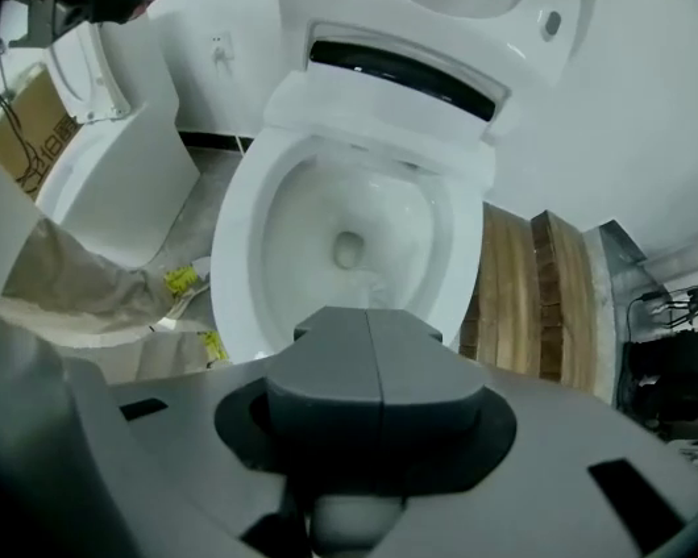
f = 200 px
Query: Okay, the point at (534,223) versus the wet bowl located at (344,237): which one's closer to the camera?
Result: the wet bowl located at (344,237)
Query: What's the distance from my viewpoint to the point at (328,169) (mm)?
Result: 377 millimeters
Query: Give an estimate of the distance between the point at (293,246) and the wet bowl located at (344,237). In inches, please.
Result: 5.8 inches
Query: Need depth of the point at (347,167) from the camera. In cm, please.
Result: 38.0 centimeters
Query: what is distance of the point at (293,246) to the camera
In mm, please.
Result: 393 millimeters
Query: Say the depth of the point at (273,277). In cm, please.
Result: 31.9 centimeters
